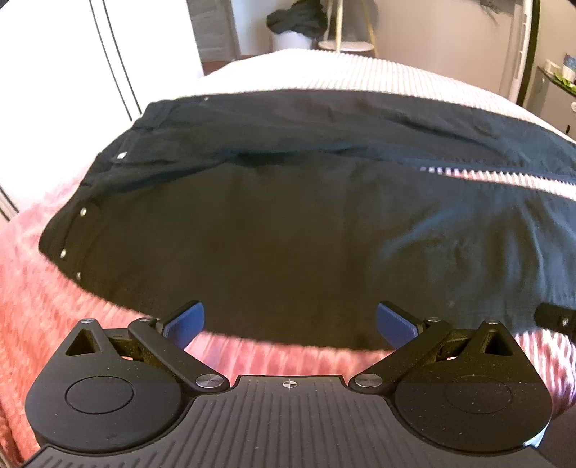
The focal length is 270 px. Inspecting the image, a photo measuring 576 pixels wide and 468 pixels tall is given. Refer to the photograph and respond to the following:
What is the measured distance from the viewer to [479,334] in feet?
0.244

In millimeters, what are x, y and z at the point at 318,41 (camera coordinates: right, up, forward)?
(223, 1480, 1620)

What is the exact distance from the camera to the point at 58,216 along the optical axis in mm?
297

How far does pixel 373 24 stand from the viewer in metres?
1.457

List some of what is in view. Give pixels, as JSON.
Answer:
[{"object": "pink ribbed bedspread", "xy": [32, 317]}]

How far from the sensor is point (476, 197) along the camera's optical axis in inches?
10.92

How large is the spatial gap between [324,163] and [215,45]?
3093 millimetres

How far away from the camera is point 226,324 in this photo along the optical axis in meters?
0.220

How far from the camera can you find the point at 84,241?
28.2cm

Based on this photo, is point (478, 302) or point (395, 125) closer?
point (478, 302)

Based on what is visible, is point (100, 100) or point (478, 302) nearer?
point (478, 302)

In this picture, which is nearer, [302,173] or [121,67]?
[302,173]

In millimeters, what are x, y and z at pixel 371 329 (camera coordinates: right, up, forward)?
(67, -72, 205)

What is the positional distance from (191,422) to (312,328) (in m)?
0.173

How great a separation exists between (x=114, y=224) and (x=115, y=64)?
1.261 meters

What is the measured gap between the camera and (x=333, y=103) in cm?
43.9

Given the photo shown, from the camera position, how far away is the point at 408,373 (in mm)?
65

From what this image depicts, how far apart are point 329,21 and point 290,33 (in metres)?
0.306
